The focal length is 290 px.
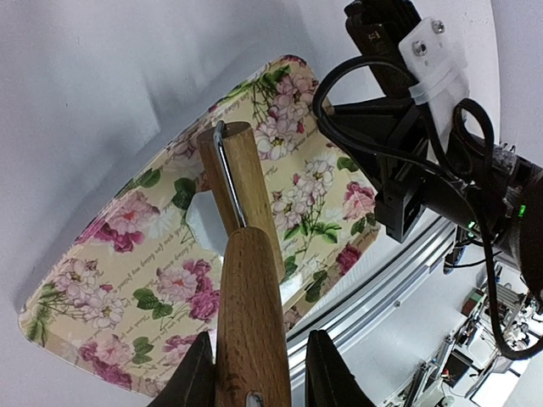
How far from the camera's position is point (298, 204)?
0.24 meters

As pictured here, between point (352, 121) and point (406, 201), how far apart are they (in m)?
0.07

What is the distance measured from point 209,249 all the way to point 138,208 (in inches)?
2.45

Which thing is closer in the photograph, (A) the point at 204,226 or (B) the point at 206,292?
(A) the point at 204,226

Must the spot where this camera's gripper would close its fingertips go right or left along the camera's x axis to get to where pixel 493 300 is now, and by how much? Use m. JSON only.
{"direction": "right", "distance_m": 0.117}

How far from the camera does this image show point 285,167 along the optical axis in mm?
227

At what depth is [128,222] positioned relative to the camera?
18.2 cm

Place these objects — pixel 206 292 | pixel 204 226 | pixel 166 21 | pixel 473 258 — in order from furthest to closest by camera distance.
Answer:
pixel 473 258 > pixel 206 292 > pixel 204 226 > pixel 166 21

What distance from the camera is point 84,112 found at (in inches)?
5.89

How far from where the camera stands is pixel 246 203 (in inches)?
5.60

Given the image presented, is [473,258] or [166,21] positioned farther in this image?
[473,258]

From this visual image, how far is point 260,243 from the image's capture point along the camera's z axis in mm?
127

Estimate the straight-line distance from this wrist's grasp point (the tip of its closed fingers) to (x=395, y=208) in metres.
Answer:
0.11

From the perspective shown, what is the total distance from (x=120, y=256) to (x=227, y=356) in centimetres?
14.0

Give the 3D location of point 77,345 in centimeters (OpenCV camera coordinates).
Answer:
(-15.7, 12.4, 18.6)

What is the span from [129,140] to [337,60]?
178 mm

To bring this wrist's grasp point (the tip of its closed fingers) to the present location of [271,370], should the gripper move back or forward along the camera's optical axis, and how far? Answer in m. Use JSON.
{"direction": "back", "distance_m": 0.020}

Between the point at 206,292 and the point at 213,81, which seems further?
the point at 206,292

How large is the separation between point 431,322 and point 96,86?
2.262 feet

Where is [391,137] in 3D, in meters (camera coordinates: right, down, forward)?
(0.075, -0.036, 0.156)

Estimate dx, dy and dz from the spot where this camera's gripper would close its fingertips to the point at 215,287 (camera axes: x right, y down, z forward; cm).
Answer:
(-4.1, 2.2, 13.6)

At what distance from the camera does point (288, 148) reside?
0.733 feet

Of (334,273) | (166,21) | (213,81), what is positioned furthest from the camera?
(334,273)

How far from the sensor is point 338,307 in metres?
0.33

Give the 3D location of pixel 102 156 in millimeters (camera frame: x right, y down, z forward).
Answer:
(-103, -27, 164)

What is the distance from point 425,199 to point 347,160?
0.331 feet

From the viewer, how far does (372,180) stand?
208 millimetres
